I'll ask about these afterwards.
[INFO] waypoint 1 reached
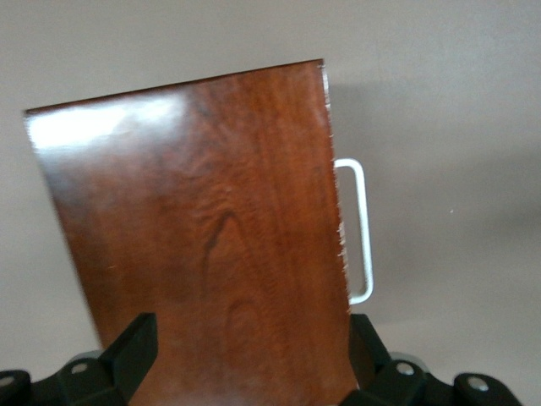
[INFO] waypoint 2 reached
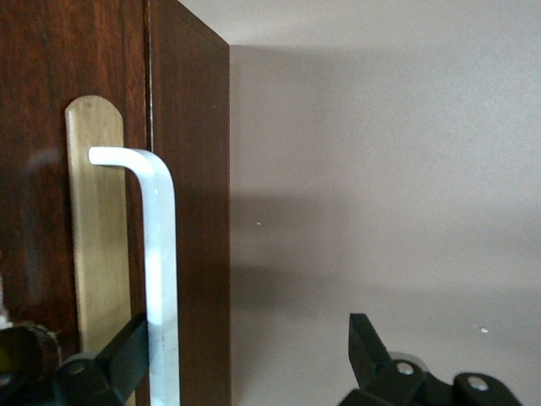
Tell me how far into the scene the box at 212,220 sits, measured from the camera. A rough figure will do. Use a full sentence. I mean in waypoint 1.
Judging by eye, the box at 212,220 is 296mm from the camera.
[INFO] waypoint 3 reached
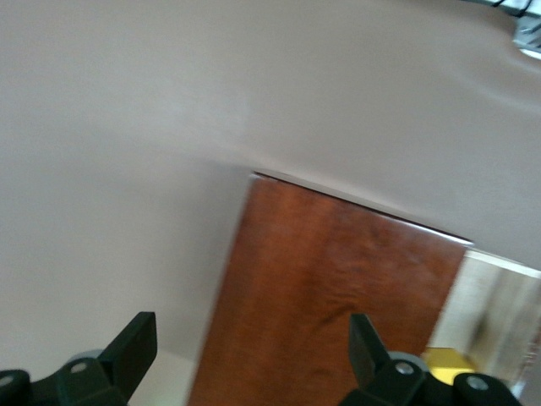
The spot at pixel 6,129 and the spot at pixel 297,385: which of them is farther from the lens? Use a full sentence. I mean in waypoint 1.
Of the spot at pixel 6,129 and the spot at pixel 297,385, the one sitting further away is the spot at pixel 6,129.
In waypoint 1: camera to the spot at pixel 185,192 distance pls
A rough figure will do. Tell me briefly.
The spot at pixel 185,192 sits 290mm from the camera.
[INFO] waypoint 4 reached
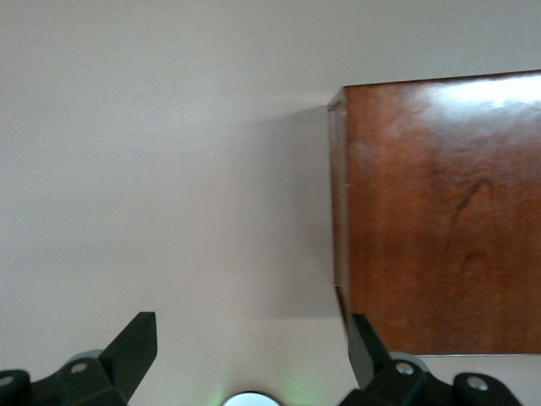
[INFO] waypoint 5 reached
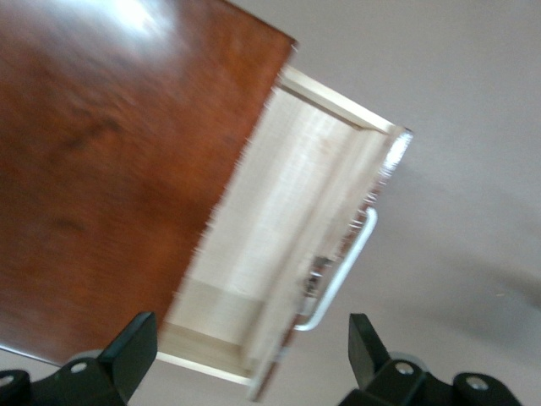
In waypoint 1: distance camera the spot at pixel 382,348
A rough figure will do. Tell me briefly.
The spot at pixel 382,348 sits 119mm from the camera.
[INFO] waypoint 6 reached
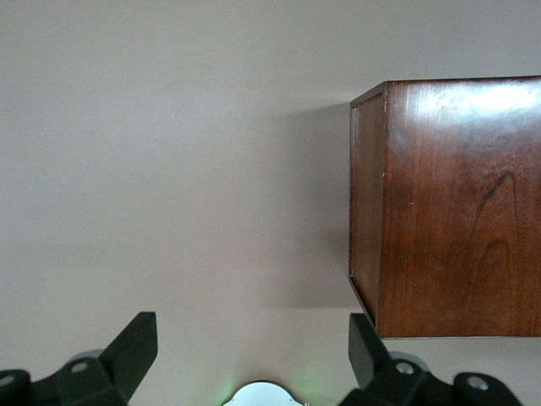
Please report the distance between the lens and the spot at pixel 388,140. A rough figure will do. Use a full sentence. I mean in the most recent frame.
Measured from the camera, the spot at pixel 388,140 is 404mm away.
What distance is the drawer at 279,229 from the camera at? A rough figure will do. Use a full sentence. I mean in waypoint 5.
The z-distance from the camera to the drawer at 279,229 is 382mm.
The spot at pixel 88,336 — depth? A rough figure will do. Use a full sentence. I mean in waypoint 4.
The distance between the camera and the spot at pixel 88,336 comes out to 701mm.
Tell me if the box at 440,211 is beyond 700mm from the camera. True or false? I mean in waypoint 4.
False.
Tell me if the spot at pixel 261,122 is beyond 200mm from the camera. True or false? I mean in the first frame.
True.
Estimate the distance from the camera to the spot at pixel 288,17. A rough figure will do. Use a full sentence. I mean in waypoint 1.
In camera coordinates, the spot at pixel 288,17 has a depth of 443mm.
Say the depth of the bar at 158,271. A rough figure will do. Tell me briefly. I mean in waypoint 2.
The depth of the bar at 158,271 is 136mm.
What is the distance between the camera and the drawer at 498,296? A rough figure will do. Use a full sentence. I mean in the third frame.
The distance between the camera and the drawer at 498,296 comes out to 441mm.
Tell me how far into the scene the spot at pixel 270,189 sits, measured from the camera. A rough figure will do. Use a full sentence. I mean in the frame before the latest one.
Along the camera's viewing axis, the spot at pixel 270,189 is 369mm out.
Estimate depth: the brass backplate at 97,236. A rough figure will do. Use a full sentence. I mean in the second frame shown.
Seen from the camera, the brass backplate at 97,236 lies at a depth of 142mm.
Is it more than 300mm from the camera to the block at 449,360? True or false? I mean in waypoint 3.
True.
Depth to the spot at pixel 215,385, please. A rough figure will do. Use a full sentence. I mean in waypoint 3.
The range from the camera to the spot at pixel 215,385 is 414mm.
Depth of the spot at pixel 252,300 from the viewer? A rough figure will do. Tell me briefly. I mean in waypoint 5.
The spot at pixel 252,300 sits 404mm from the camera.
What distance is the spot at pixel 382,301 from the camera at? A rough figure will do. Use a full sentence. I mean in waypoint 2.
From where the picture was taken, the spot at pixel 382,301 is about 260mm away.
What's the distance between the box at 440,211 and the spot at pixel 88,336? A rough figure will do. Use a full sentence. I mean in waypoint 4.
A straight line from the box at 440,211 to the spot at pixel 88,336 would be 729mm long.
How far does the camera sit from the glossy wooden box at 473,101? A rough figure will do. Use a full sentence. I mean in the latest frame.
The estimated depth of the glossy wooden box at 473,101 from the camera is 393mm.
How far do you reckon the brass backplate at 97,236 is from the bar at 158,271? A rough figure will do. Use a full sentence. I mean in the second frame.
Going straight from the brass backplate at 97,236 to the bar at 158,271 covers 33mm.
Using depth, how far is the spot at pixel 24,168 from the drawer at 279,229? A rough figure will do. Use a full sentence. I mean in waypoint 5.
In the real scene, the spot at pixel 24,168 and the drawer at 279,229 are separated by 246mm, point to point.
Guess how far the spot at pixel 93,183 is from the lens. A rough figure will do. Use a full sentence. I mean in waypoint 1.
The spot at pixel 93,183 has a depth from the camera of 289mm.
